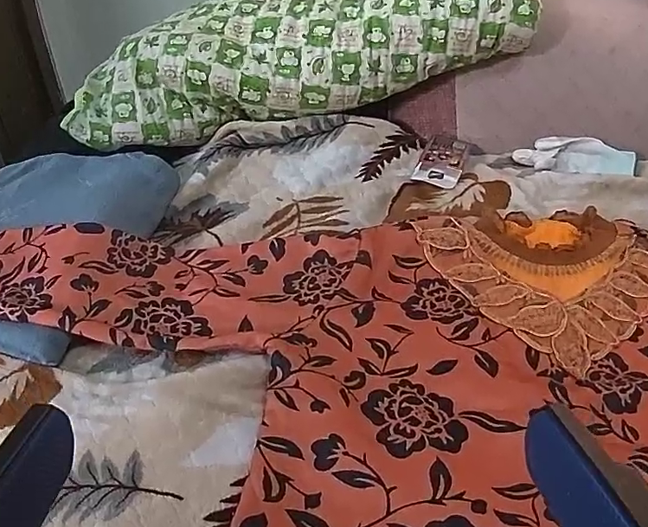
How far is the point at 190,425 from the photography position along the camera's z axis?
37.5 centimetres

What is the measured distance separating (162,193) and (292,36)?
0.260 m

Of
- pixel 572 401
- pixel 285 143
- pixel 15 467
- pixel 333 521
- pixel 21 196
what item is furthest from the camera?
pixel 285 143

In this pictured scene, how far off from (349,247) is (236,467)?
25.0cm

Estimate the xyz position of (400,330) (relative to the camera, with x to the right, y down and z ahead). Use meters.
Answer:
(0.065, 0.057, 0.441)

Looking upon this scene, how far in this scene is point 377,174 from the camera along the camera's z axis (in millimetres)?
675

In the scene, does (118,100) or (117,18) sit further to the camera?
(117,18)

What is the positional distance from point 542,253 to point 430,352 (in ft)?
0.590

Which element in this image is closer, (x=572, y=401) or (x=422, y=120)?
(x=572, y=401)

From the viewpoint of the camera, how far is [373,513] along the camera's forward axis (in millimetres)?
311

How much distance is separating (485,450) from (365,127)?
48.4cm

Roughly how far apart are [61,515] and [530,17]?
0.714 meters

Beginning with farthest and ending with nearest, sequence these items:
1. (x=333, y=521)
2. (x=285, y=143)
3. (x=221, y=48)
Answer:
(x=285, y=143) > (x=221, y=48) > (x=333, y=521)

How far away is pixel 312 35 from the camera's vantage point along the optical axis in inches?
24.91

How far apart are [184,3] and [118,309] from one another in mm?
845

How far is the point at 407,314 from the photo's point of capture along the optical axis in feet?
1.505

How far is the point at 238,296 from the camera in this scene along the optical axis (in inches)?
19.14

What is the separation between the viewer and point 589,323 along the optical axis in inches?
16.90

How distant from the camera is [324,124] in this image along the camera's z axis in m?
0.706

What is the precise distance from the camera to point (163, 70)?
641mm

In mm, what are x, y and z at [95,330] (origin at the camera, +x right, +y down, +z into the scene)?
(-198, 59, 429)

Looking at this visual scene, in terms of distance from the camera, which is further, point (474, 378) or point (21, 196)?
point (21, 196)

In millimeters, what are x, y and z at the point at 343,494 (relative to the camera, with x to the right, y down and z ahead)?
(14, 151, 324)
